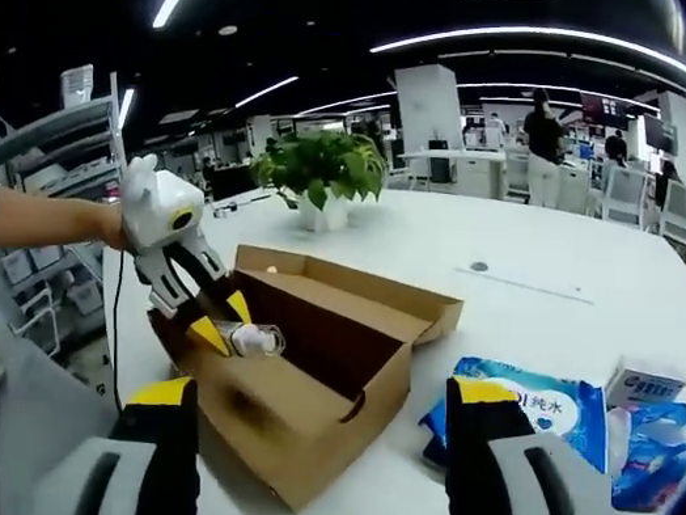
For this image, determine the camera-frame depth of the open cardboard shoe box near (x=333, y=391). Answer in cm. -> The depth is 27.7 centimeters.
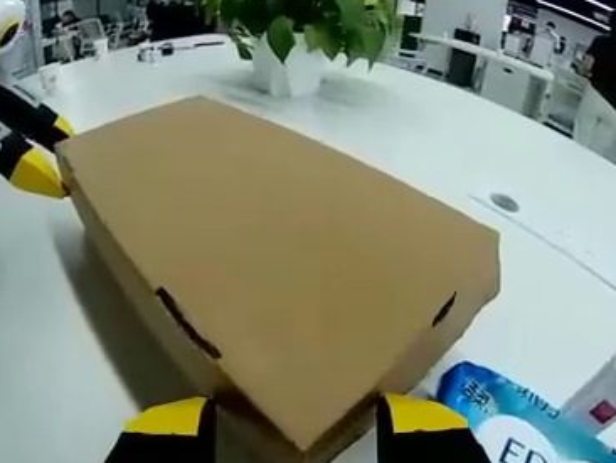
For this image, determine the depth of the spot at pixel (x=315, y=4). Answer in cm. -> The depth is 50.3 centimeters.
